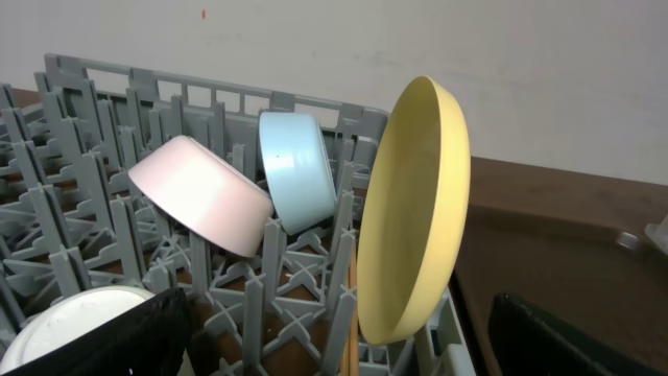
### The cup located at <295, 160>: how long? Reply in plain English.
0.101 m end to end.

### Say the depth of the cup located at <295, 160>. Reply in plain English.
The depth is 0.273 m.

### Distance between the pink bowl located at <195, 187> and the cup located at <295, 160> please
Reply in plain English.
Somewhere around 0.079 m.

### Width across the cup located at <295, 160>, please. Reply in plain English.
Roughly 0.052 m.

